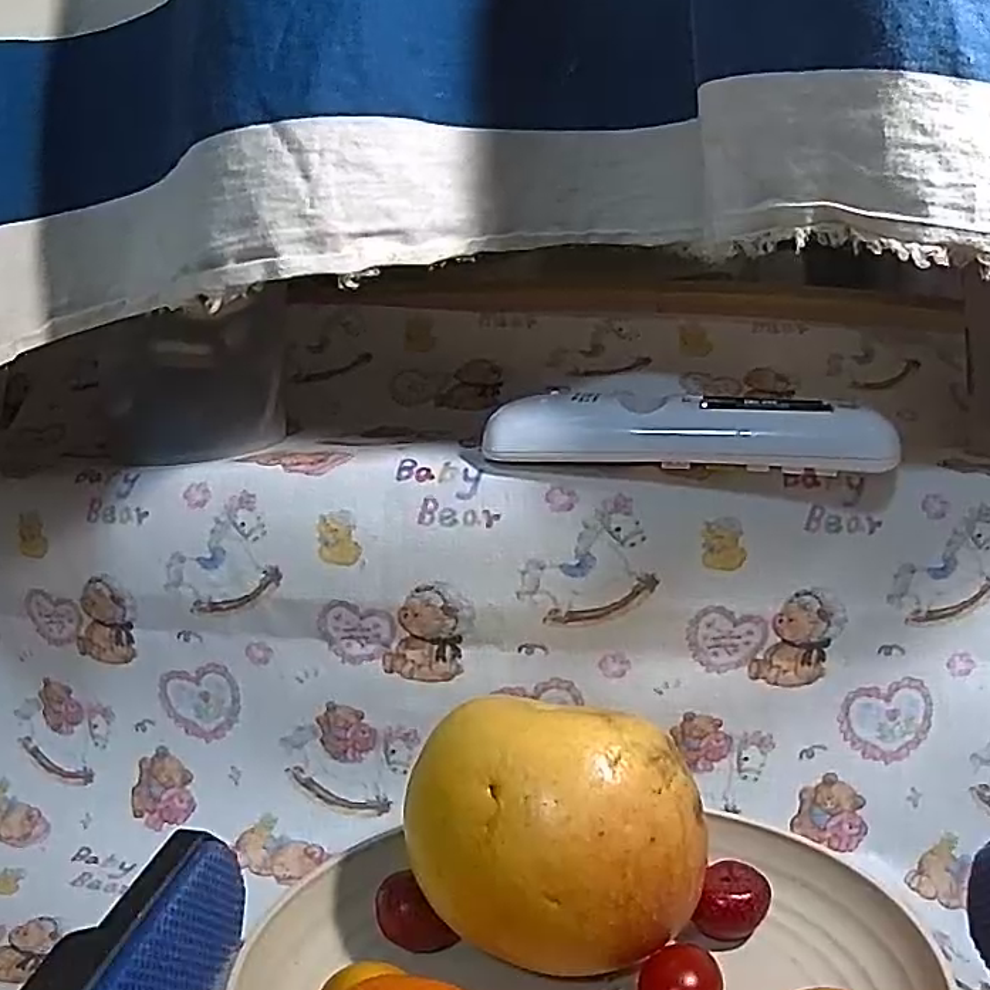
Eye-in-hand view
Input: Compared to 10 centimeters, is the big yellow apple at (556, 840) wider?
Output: no
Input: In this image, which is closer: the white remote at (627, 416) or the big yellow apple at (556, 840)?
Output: the big yellow apple
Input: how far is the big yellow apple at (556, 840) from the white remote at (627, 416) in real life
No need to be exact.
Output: roughly 0.14 meters
